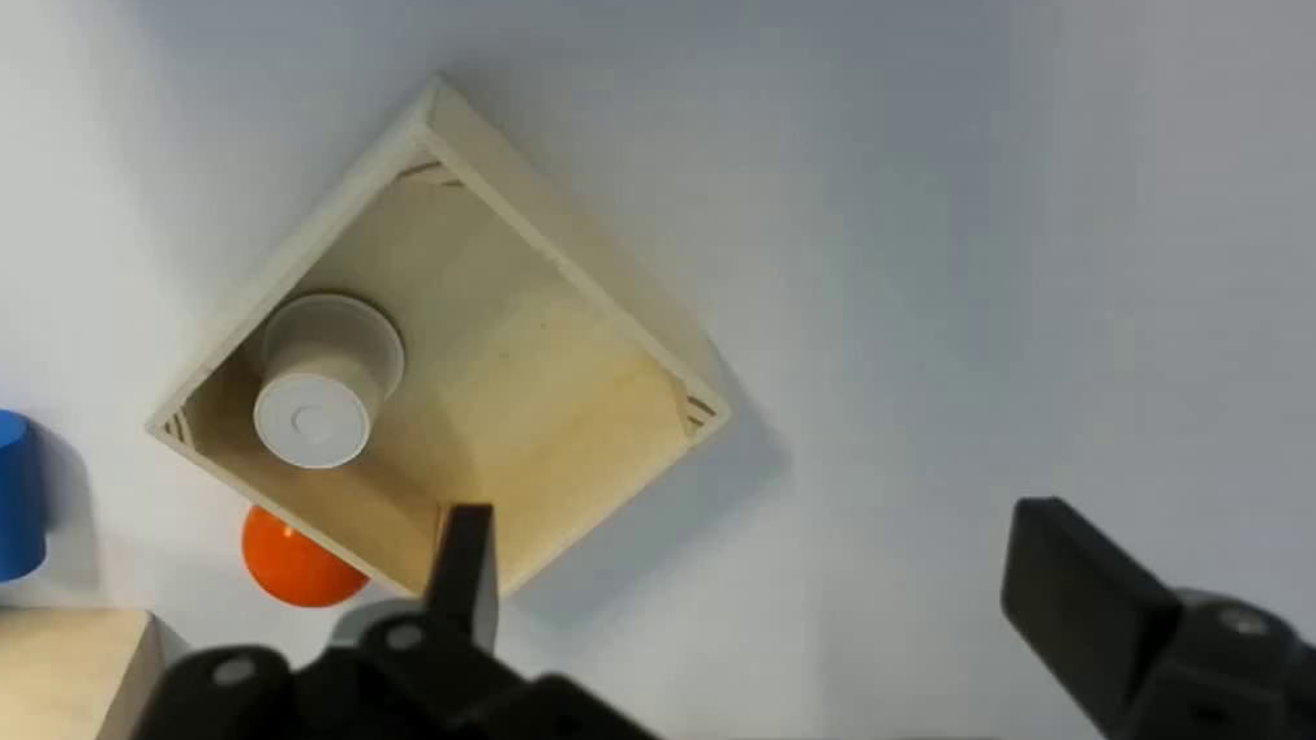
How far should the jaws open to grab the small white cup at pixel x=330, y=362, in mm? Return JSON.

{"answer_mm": 44}

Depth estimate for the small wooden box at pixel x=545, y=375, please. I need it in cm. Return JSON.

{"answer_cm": 35.8}

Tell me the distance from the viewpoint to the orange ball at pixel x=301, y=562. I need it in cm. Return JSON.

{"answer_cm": 34.9}

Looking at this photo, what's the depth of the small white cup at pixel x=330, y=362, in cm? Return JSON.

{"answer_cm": 30.2}

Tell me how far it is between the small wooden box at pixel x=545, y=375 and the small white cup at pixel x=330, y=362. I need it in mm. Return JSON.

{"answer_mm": 87}

